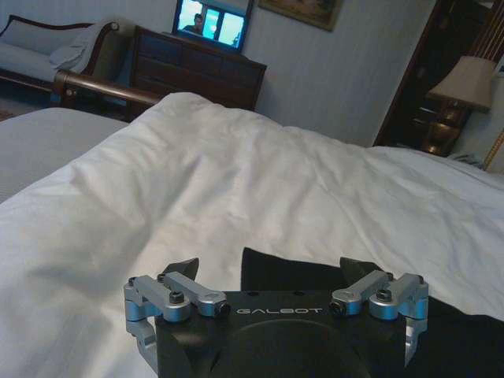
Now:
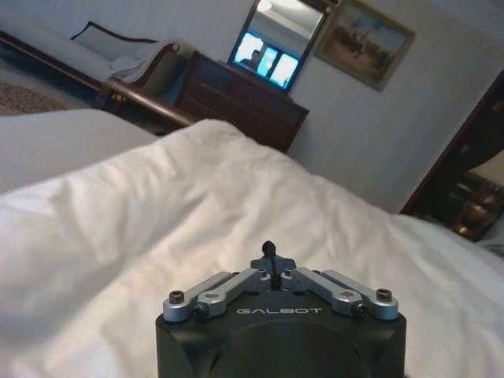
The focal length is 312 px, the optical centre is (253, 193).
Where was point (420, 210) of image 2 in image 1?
[389, 138]
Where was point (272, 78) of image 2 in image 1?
[220, 39]
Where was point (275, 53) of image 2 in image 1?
[216, 13]
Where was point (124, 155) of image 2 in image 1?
[111, 137]
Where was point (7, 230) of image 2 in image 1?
[50, 210]
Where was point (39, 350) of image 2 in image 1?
[116, 297]
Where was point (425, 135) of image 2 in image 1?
[382, 66]
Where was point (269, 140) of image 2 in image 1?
[234, 102]
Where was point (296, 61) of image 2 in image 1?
[241, 18]
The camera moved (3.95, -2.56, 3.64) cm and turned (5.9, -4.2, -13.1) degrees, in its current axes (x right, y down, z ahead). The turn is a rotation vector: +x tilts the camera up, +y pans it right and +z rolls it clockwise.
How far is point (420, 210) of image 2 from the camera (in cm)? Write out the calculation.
Same point in image 1: (389, 138)
Lens distortion: small
With the camera's turn undone = (389, 138) rotated by (-5.9, 4.2, 13.1) degrees = (421, 205)
Shift in y = 205 - 210 = -5 px, too small to triangulate
Depth ≈ 333.6 cm
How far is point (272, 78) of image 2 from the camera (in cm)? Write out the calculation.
Same point in image 1: (220, 39)
Lens distortion: small
With the camera's turn undone = (220, 39) rotated by (-5.9, 4.2, 13.1) degrees = (274, 76)
Shift in x = 274 - 272 = 2 px, too small to triangulate
Depth ≈ 317.3 cm
